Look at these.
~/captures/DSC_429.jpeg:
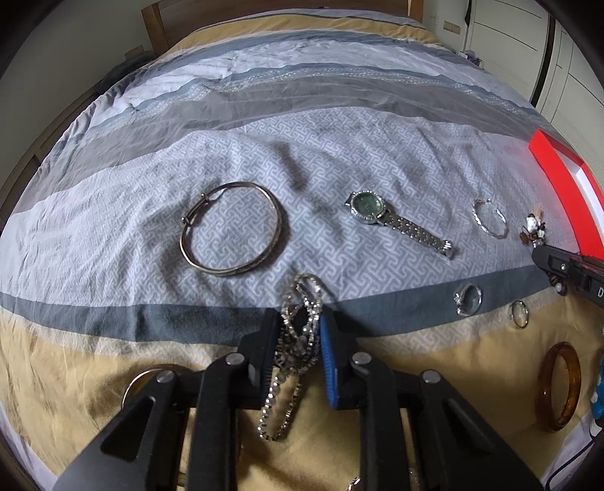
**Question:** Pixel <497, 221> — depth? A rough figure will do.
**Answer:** 13 cm

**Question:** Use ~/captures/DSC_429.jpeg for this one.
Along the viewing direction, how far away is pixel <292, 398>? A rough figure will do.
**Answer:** 9 cm

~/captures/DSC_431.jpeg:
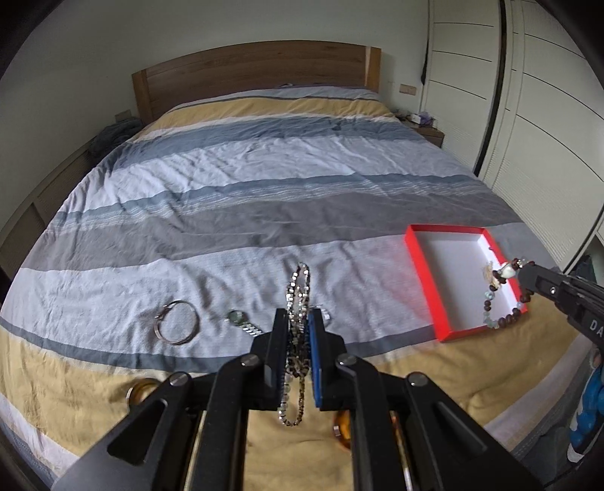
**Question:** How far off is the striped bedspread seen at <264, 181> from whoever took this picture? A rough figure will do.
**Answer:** 56 cm

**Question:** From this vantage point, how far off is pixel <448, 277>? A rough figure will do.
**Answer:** 34 cm

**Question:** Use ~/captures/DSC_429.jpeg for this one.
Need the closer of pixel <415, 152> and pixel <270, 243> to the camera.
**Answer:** pixel <270, 243>

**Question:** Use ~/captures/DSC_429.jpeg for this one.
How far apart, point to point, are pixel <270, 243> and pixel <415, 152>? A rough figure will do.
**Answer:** 15 cm

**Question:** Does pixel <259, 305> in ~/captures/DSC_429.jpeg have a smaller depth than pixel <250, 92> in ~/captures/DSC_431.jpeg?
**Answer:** yes

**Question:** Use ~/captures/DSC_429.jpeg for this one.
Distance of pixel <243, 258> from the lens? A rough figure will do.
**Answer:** 13 cm

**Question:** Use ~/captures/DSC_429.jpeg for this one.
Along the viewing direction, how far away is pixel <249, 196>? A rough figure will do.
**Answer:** 15 cm

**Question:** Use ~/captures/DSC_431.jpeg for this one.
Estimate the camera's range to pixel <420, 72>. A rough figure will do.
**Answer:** 133 cm

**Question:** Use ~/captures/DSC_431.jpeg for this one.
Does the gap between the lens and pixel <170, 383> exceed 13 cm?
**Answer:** no

